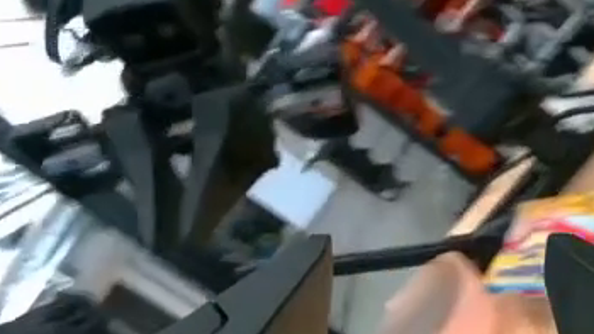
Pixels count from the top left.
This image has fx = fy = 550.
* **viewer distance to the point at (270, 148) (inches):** 12.1
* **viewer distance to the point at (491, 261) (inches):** 24.0
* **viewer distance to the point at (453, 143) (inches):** 104.1
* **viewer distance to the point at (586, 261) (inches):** 3.3
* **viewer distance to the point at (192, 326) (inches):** 2.8
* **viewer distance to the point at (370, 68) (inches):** 101.8
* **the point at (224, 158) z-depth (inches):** 11.1
